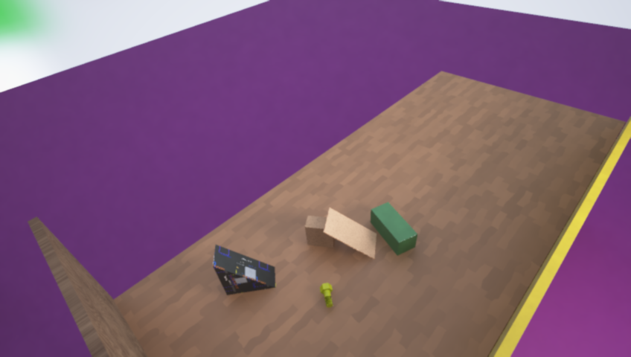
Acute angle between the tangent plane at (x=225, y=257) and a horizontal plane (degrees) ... 46°
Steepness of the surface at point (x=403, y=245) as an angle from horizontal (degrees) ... 89°
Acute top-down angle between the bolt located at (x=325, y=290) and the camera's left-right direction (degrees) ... 81°
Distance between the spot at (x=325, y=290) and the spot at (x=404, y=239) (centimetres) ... 28.6 cm
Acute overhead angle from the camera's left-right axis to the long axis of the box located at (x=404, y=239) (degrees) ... 65°
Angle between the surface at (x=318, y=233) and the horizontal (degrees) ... 90°
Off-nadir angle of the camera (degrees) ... 48°
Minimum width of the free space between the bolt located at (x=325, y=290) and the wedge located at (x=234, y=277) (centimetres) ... 13.7 cm
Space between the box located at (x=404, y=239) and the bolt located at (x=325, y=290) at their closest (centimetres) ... 23.7 cm
